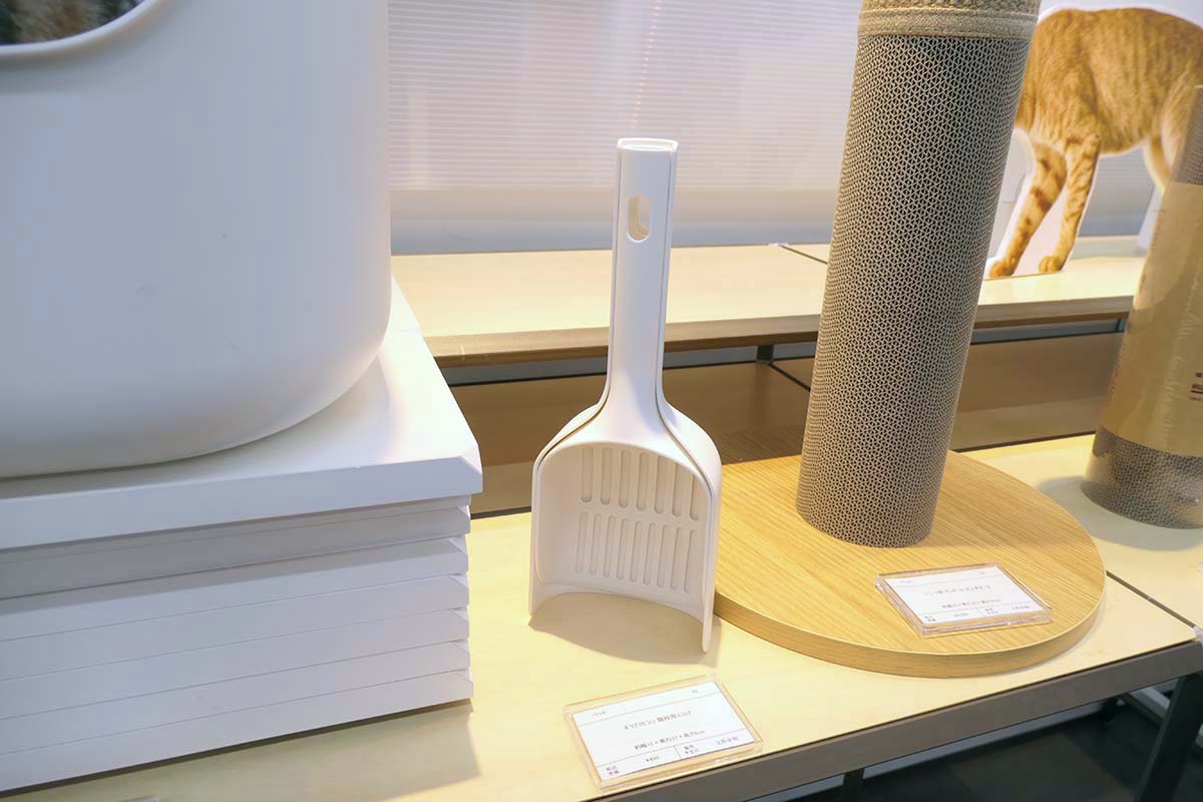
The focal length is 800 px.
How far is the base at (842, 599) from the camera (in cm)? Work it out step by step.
Edge pixels: (716, 565), (1104, 565)
Physical size ≈ 32.1 cm
Apparent size = 1104 - 716 = 388 px
Distance from the camera = focal length × physical size / apparent size = 800 × 32.1 / 388 = 66.2 cm
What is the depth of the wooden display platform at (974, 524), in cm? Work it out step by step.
Edge pixels: (717, 563), (1104, 566)
Physical size ≈ 32.1 cm
Apparent size = √((1104 - 717)² + (566 - 563)²) = 387 px
Distance from the camera = focal length × physical size / apparent size = 800 × 32.1 / 387 = 66.4 cm
